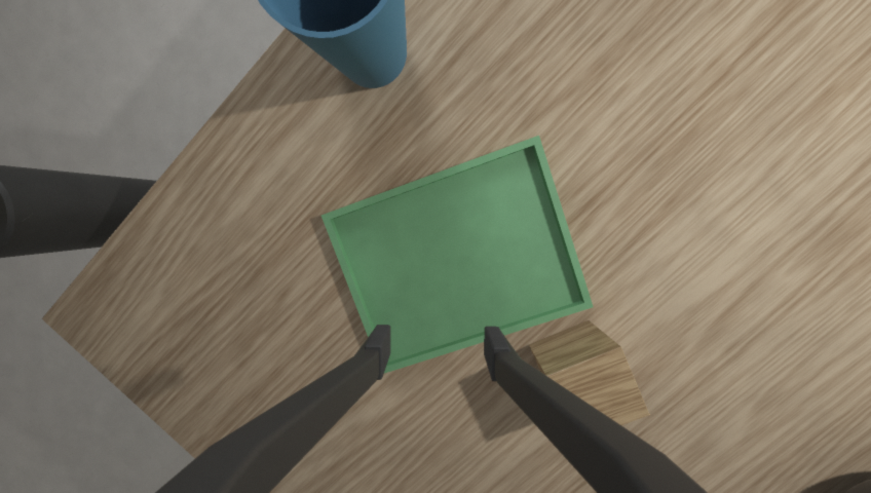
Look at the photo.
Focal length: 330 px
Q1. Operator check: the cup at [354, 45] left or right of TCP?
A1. left

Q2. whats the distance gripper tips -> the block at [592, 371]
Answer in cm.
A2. 16.9 cm

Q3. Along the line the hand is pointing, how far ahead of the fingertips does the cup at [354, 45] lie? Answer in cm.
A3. 7.5 cm

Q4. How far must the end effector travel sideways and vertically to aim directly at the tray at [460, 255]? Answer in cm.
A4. 2.0 cm to the right, 1.2 cm up

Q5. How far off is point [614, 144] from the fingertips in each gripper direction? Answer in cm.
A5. 15.1 cm to the right, 10.9 cm up, 16.2 cm forward

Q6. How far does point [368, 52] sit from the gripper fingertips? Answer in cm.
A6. 18.3 cm

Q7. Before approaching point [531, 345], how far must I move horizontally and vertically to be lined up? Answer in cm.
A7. 8.6 cm to the right, 7.1 cm down

